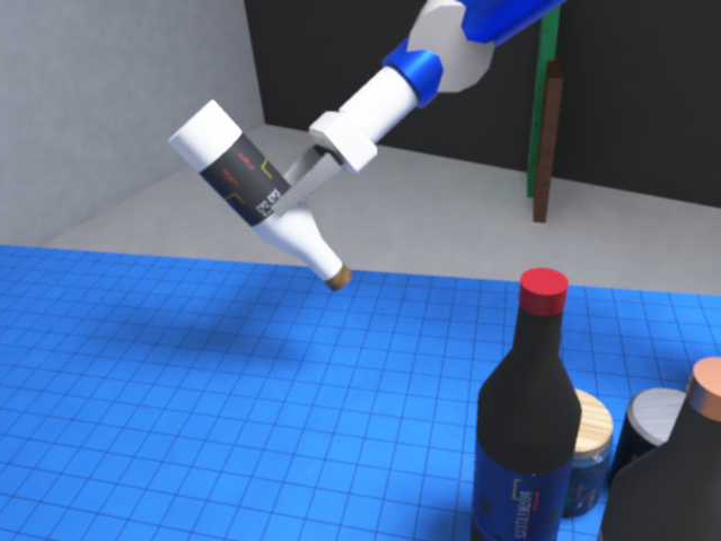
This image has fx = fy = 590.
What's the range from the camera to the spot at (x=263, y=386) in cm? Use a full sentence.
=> Seen from the camera, the spot at (x=263, y=386) lies at a depth of 74.8 cm.
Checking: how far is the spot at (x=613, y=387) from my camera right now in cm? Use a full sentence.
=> The depth of the spot at (x=613, y=387) is 70.7 cm.
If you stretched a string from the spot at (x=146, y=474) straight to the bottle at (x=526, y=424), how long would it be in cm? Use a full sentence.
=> From the spot at (x=146, y=474) to the bottle at (x=526, y=424) it is 43.6 cm.
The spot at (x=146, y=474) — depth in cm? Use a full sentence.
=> The camera is separated from the spot at (x=146, y=474) by 65.0 cm.
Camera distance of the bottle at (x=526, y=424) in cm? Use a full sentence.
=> The camera is separated from the bottle at (x=526, y=424) by 42.4 cm.
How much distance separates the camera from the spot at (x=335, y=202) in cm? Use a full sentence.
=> The spot at (x=335, y=202) has a depth from the camera of 290.3 cm.
